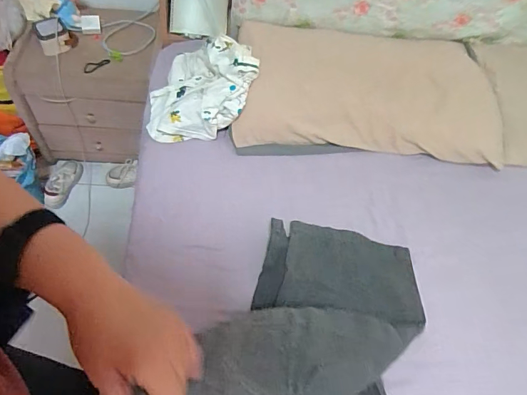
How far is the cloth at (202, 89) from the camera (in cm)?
103.7
